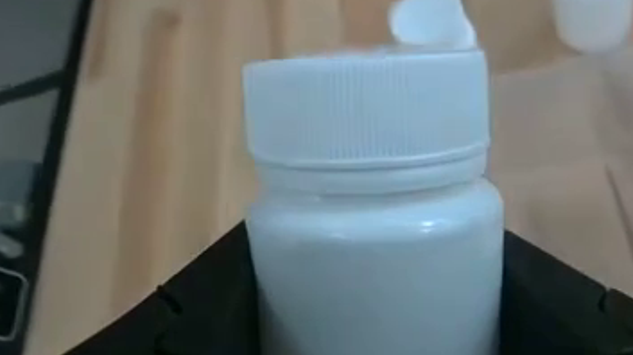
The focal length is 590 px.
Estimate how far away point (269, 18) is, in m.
0.43
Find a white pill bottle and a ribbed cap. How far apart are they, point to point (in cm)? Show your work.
White pill bottle: pixel (375, 212), depth ≈ 6.8 cm
Ribbed cap: pixel (384, 108), depth ≈ 6.6 cm
Offset in the image plane ≈ 1.2 cm
Depth offset = 6.8 - 6.6 = 0.2 cm
Straight-line distance = sqrt(offset in the image plane^2 + depth offset^2) = sqrt(1.2^2 + 0.2^2) = 1.2 cm
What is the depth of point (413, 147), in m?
0.07
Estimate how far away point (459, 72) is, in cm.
6.8
